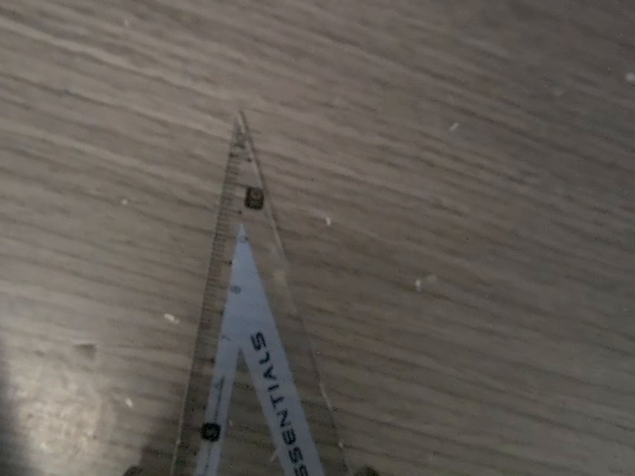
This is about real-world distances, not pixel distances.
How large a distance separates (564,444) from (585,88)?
0.075 metres

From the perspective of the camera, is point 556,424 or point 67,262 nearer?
point 67,262

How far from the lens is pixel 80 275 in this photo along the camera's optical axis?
0.087 meters

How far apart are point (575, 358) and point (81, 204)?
0.113 m

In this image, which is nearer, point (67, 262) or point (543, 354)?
point (67, 262)

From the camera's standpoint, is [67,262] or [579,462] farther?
[579,462]

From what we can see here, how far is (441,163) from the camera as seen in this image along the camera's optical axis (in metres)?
0.097

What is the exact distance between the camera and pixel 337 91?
0.091m

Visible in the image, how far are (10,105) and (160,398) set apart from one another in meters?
0.064

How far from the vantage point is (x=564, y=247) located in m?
0.104

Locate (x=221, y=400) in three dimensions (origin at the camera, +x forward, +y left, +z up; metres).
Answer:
(0.095, 0.021, -0.033)

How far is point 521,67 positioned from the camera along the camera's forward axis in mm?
97

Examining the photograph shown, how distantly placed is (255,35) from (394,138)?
1.35 inches

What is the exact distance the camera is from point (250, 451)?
0.098m

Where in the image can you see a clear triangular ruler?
[255, 331]

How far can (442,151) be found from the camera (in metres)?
0.097

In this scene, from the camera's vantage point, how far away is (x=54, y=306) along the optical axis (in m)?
0.086

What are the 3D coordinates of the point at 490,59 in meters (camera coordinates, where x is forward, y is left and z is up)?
(0.096, -0.035, 0.034)
